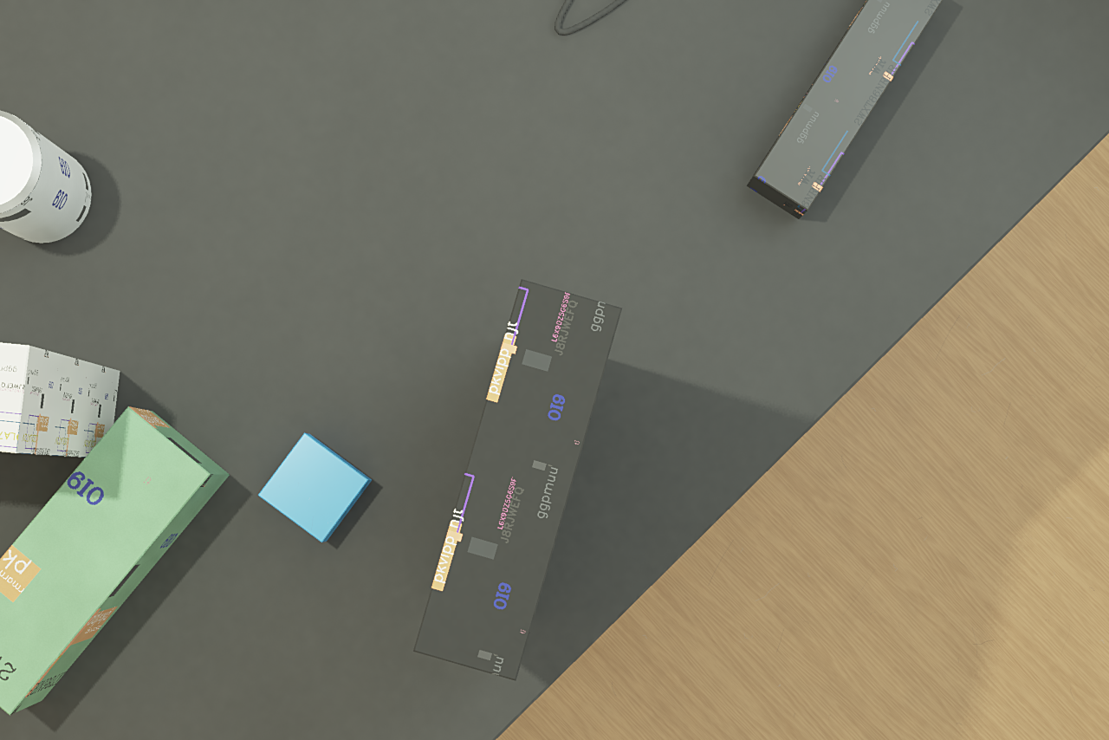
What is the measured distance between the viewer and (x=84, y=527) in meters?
1.010

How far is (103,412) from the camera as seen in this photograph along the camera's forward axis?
3.461ft

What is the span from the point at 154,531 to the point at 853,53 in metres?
0.562

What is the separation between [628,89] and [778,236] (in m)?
0.147

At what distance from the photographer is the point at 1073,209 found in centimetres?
176.9

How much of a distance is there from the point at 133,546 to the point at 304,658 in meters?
0.145

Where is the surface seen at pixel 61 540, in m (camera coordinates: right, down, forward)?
(-0.314, 0.109, 1.010)

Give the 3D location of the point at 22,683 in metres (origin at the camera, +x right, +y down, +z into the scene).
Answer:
(-0.337, 0.198, 1.003)

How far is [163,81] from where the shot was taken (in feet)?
3.615

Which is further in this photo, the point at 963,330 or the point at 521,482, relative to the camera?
the point at 963,330

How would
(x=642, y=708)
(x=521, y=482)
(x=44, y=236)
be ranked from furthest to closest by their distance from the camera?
(x=642, y=708), (x=44, y=236), (x=521, y=482)

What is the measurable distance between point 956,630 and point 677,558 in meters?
0.754

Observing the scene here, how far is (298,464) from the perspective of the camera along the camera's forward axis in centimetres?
105.8

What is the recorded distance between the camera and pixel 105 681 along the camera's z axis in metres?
1.072

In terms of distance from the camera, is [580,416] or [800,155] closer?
[580,416]

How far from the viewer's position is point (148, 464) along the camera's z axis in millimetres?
1014

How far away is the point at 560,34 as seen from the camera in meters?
1.107

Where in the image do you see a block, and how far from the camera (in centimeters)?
(314, 487), 105.7 centimeters
